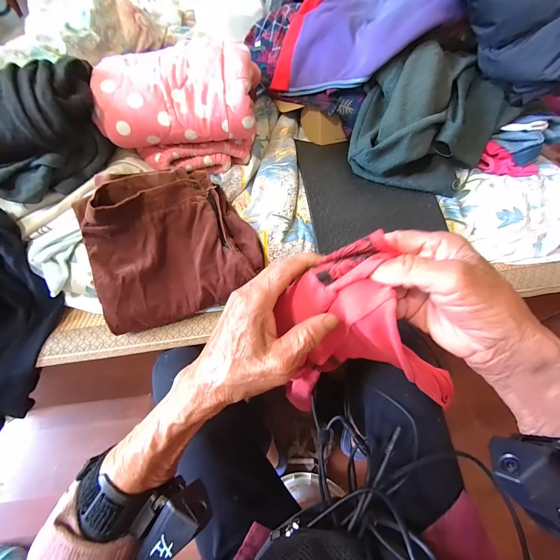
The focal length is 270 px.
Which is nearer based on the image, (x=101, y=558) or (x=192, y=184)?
(x=101, y=558)

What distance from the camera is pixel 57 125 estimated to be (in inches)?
14.81

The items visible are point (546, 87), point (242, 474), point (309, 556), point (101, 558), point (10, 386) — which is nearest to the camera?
point (101, 558)

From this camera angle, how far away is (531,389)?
176 millimetres

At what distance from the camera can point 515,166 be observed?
1.784ft

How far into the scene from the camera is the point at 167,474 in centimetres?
21.8

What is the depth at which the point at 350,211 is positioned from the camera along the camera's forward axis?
509 millimetres

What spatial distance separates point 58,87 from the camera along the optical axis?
37.4cm

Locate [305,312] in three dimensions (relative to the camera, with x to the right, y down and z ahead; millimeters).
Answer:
(21, 26, 218)

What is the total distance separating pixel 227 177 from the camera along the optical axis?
0.51m

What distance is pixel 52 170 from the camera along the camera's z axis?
0.41m

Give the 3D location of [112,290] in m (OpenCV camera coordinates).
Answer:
(-0.242, 0.015, 0.386)

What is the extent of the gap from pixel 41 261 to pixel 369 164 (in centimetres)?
56.5

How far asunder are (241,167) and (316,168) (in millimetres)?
153

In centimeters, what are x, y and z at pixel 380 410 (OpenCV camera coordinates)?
(15.0, 19.6, 40.1)

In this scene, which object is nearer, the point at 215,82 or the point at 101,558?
the point at 101,558

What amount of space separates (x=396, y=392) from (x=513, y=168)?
518 millimetres

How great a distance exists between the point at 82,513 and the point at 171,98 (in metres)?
0.51

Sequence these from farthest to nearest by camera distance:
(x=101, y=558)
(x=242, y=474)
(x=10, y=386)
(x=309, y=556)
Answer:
(x=10, y=386), (x=242, y=474), (x=309, y=556), (x=101, y=558)

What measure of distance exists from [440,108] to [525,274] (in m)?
0.34

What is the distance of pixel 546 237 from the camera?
1.699 feet

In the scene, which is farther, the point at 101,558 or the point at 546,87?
the point at 546,87

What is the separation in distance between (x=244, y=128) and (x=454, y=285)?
1.427 feet
